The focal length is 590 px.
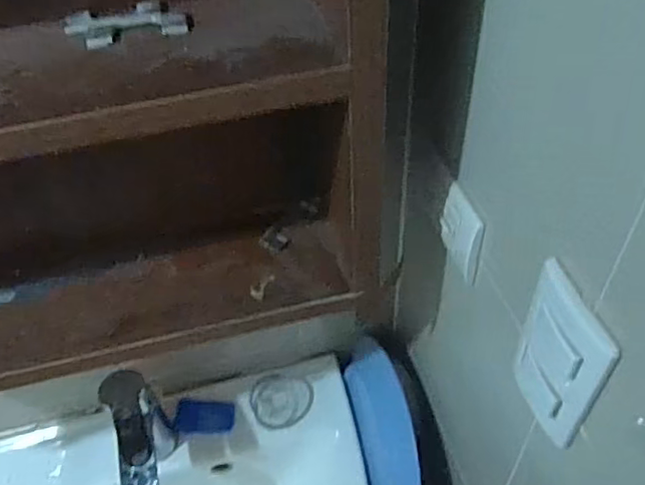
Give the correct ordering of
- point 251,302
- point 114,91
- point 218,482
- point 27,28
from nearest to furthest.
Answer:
point 114,91 → point 27,28 → point 251,302 → point 218,482

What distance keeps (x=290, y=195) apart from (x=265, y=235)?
0.047 metres

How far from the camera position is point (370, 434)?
2.266ft

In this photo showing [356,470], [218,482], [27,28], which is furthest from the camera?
[218,482]

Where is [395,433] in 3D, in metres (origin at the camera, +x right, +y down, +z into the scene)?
(0.079, 0.209, 0.645)

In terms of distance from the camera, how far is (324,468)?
2.405ft

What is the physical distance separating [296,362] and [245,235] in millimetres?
292

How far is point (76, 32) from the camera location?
38.3cm

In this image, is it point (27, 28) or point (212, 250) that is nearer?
point (27, 28)

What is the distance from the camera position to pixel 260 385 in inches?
30.14

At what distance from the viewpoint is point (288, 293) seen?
1.621ft

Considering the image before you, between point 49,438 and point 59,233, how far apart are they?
348 millimetres

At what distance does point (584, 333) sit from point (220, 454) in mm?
540

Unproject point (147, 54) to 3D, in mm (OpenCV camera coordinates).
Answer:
(-107, -115, 361)

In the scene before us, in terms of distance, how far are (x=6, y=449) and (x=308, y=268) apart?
1.590 ft

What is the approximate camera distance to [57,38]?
37.9 cm

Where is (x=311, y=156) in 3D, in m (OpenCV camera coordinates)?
(-0.010, -0.081, 0.555)

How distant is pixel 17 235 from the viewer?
53.9 cm

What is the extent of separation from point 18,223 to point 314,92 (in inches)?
13.24

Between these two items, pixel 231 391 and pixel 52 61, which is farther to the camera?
pixel 231 391

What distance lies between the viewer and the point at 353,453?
711mm

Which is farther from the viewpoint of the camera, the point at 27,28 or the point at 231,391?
the point at 231,391

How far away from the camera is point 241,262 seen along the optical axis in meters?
0.518
